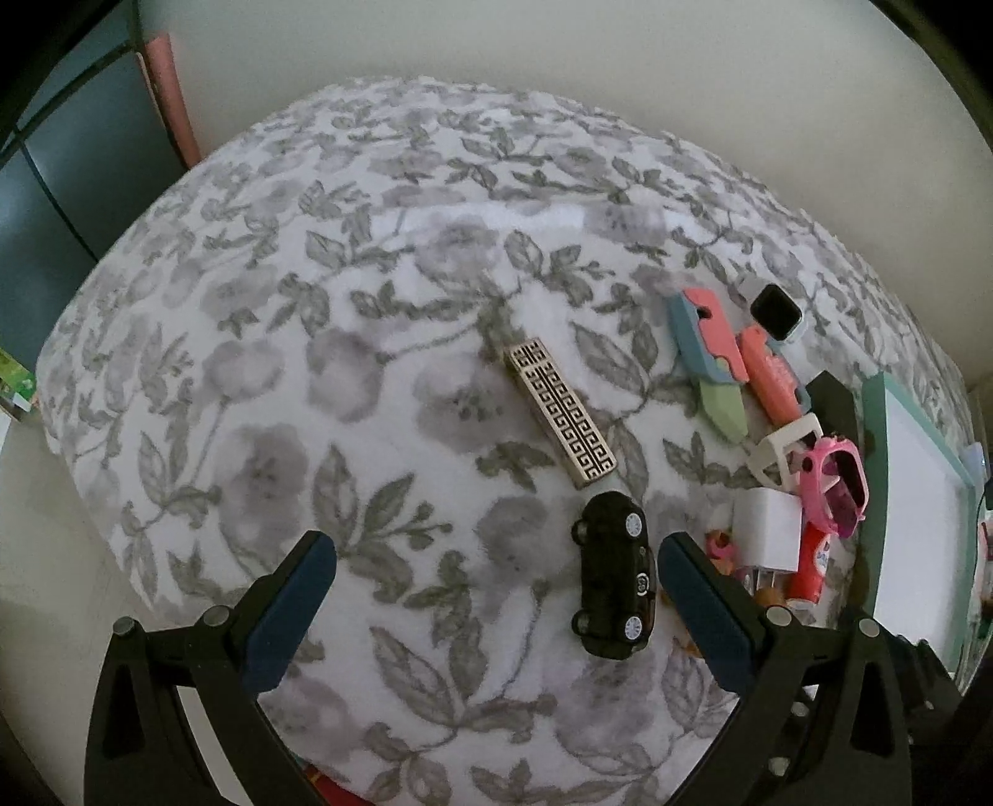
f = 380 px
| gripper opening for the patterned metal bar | 2.3 cm. |
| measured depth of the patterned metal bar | 18.3 cm. |
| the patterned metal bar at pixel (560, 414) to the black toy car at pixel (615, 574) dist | 8.0 cm. |
